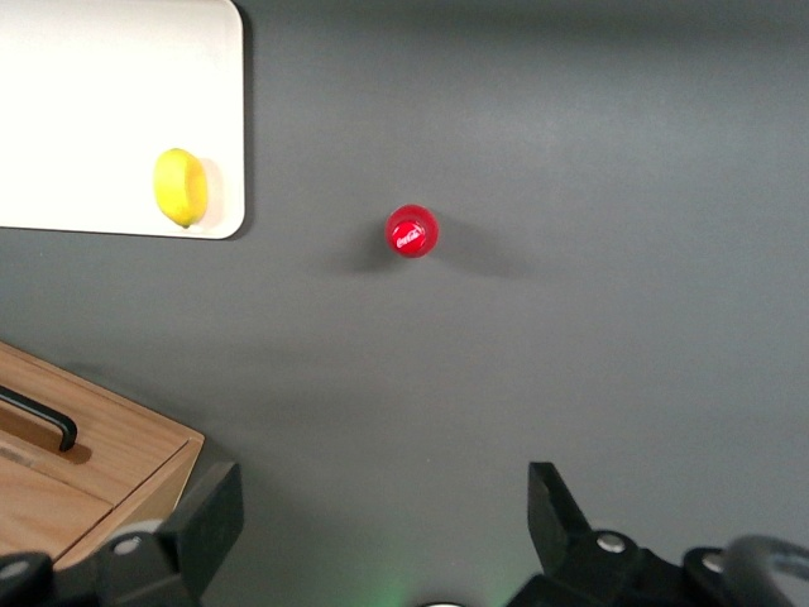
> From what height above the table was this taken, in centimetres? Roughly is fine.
roughly 58 centimetres
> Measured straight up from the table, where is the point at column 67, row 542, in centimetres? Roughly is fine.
roughly 20 centimetres
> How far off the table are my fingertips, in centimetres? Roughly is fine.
roughly 44 centimetres
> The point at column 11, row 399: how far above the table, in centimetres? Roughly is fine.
roughly 11 centimetres
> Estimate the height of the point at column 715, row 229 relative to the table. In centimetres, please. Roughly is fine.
roughly 0 centimetres
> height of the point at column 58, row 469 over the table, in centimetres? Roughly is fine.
roughly 13 centimetres
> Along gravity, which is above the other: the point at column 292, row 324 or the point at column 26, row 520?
the point at column 26, row 520
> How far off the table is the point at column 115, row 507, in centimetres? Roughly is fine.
roughly 15 centimetres
